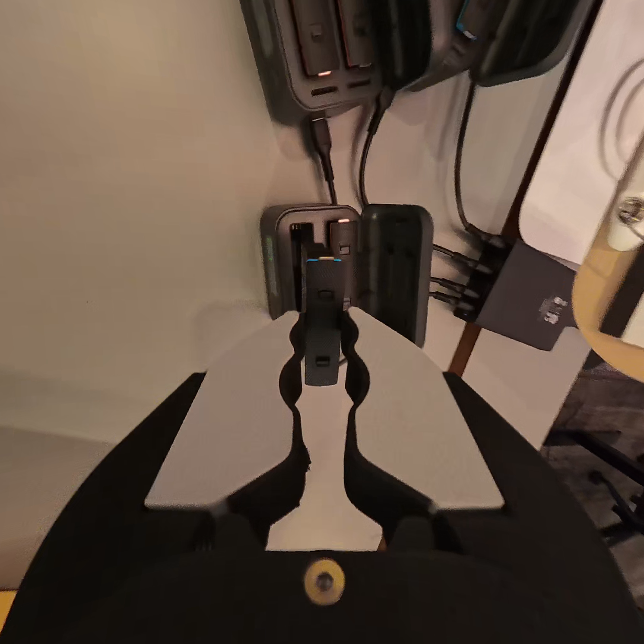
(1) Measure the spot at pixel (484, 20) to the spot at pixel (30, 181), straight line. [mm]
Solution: 233
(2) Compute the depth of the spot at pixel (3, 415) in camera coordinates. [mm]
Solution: 205
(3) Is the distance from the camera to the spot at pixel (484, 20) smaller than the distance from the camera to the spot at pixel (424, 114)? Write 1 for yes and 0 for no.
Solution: 1
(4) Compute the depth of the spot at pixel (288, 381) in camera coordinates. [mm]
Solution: 94
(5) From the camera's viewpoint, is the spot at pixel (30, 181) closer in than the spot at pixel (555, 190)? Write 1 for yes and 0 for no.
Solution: 1
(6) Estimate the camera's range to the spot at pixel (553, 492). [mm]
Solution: 64
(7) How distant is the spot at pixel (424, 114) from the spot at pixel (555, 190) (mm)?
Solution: 132
